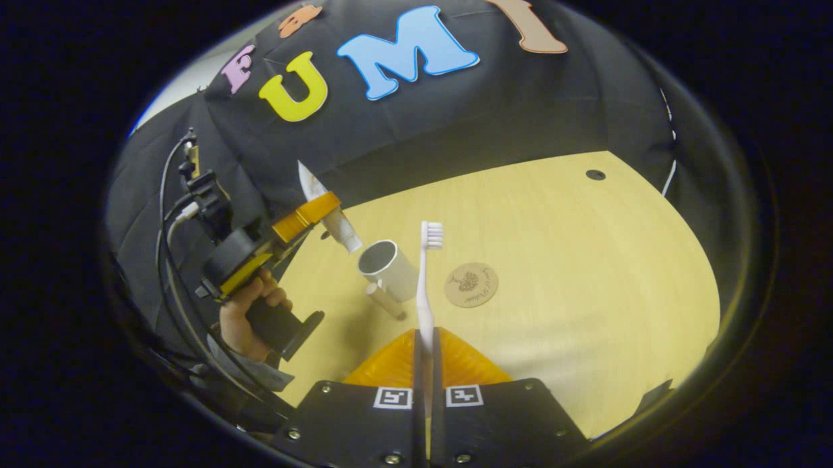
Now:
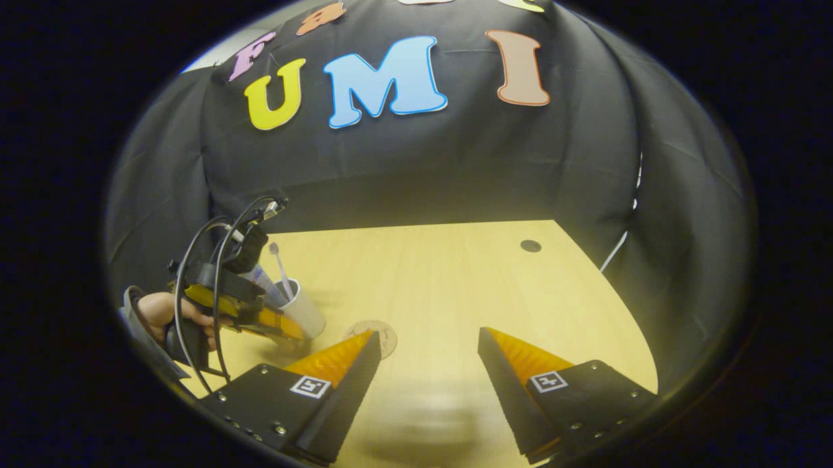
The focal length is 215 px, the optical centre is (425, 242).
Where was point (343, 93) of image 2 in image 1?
[370, 68]
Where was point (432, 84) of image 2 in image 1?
[457, 44]
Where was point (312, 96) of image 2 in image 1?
[337, 79]
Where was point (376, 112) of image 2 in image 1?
[412, 77]
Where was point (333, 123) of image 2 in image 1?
[371, 96]
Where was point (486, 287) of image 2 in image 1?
[567, 219]
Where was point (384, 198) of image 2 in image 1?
[446, 153]
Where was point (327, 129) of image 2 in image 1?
[367, 102]
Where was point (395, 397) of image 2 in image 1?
[509, 336]
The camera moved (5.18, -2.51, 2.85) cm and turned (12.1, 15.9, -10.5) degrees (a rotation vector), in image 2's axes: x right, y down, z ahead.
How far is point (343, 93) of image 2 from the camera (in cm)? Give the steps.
Same point in image 1: (370, 68)
Lens distortion: too large to triangulate
Estimated depth ≈ 44.3 cm
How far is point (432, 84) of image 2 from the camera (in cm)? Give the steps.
Same point in image 1: (457, 44)
Lens distortion: too large to triangulate
Estimated depth ≈ 40.2 cm
